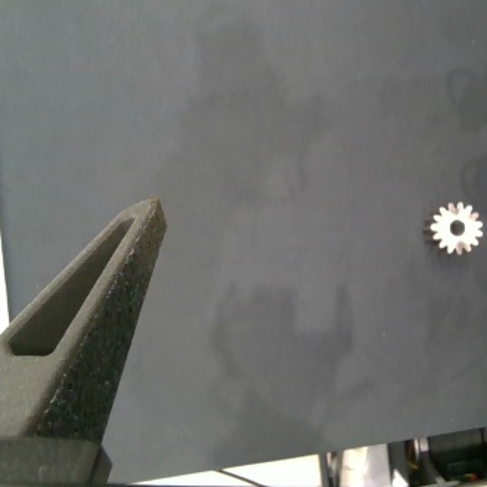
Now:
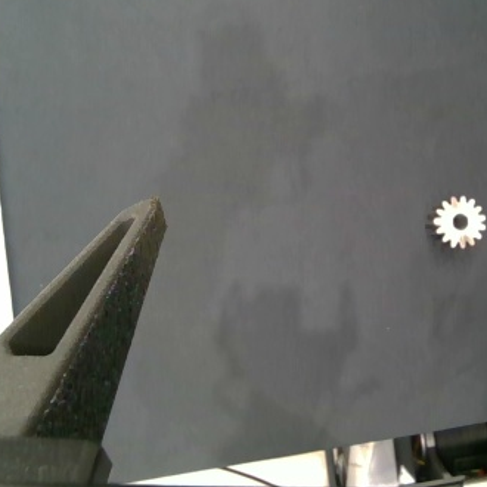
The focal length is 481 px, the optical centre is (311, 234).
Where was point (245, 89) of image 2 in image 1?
[245, 92]
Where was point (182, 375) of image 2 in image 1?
[177, 377]
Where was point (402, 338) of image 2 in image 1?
[397, 342]
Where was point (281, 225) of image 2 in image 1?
[278, 228]
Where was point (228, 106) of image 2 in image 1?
[227, 109]
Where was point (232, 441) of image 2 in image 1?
[226, 444]
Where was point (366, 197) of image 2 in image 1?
[364, 201]
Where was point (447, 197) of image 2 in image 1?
[445, 202]
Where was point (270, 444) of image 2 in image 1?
[265, 447]
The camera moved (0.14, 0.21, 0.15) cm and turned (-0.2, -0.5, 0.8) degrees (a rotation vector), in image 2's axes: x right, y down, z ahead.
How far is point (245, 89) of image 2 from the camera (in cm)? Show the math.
Same point in image 1: (245, 92)
Lens distortion: small
Corrected for the turn = (245, 92) rotated by (0.2, 0.5, -0.8) degrees = (247, 91)
Parallax in x = 247 - 245 = 2 px, too small to triangulate
Depth ~ 48.6 cm
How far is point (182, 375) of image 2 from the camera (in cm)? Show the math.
Same point in image 1: (177, 377)
Lens distortion: small
Corrected for the turn = (177, 377) rotated by (0.2, 0.5, -0.8) degrees = (184, 377)
Parallax in x = 184 - 182 = 2 px, too small to triangulate
Depth ~ 46.1 cm
